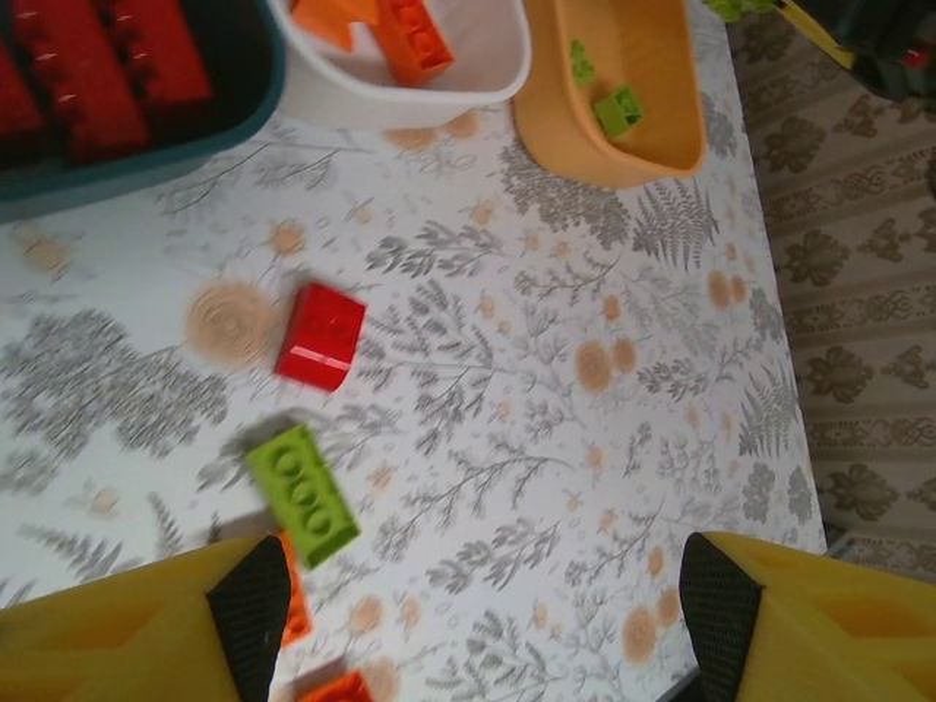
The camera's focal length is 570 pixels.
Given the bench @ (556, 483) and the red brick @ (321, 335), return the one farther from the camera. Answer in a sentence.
Measured from the camera, the farther of the bench @ (556, 483) and the red brick @ (321, 335) is the bench.

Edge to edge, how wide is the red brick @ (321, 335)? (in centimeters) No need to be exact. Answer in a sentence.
The estimated width of the red brick @ (321, 335) is 3 cm.

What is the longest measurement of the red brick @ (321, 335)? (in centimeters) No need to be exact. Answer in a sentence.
The physical length of the red brick @ (321, 335) comes to roughly 5 cm.

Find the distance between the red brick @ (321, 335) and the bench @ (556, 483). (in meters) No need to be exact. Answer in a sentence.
distance from the red brick @ (321, 335) to the bench @ (556, 483) is roughly 0.20 m

